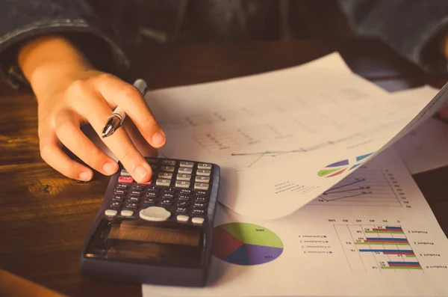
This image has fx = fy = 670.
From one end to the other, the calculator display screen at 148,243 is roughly 0.075 meters.
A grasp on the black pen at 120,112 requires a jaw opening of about 0.010 meters.
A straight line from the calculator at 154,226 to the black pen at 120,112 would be 0.112 meters long.
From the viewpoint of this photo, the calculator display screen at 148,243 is 0.453 meters away.
